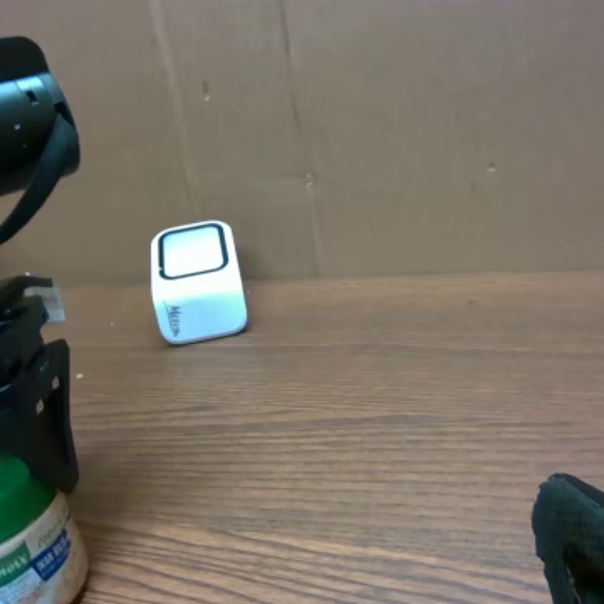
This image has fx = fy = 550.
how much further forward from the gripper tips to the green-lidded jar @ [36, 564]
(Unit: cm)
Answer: Approx. 11.4 centimetres
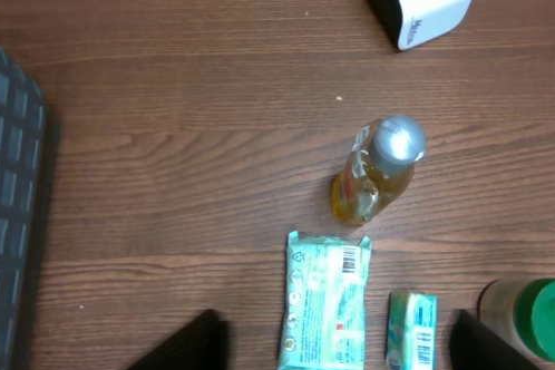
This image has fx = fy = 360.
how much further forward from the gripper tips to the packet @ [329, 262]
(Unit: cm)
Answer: Approx. 20.0 centimetres
